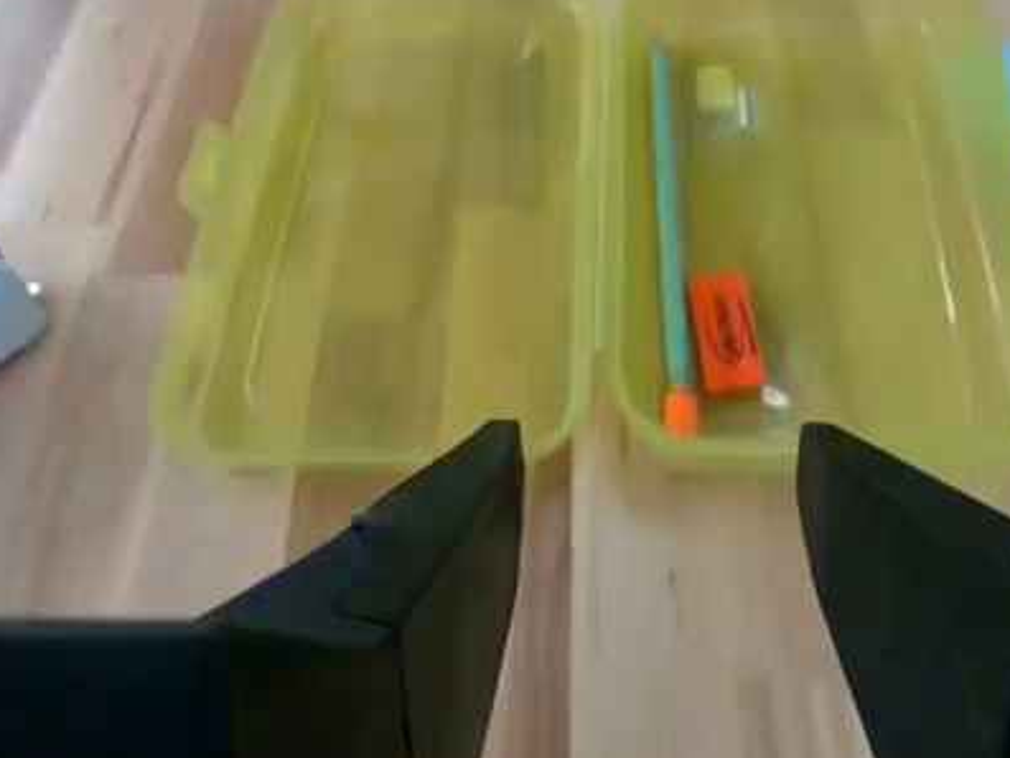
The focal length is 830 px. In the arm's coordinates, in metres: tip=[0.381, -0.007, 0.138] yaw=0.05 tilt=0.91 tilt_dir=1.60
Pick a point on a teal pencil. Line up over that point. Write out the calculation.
Teal pencil: pixel (667, 186)
Going straight down, the gripper lands at: (628, 663)
Offset right in the image ≈ 0.017 m
Offset up in the image ≈ 0.168 m
Image right, in the arm's axes = (cos(yaw), sin(yaw)) = (cos(0.05), sin(0.05)) = (0.999, 0.050)
Image up, in the arm's axes = (-sin(yaw), cos(yaw)) = (-0.050, 0.999)
Move = offset right * image right + offset up * image up = 0.017 * (0.999, 0.050) + 0.168 * (-0.050, 0.999) = (0.009, 0.169) m
New position = tip + move = (0.381, -0.007) + (0.009, 0.169) = (0.390, 0.162) m
Distance to move = sqrt(0.009^2 + 0.169^2) = 0.169 m
Lined up before the move (within 0.02 m)? 0.169 >= 0.02, so no
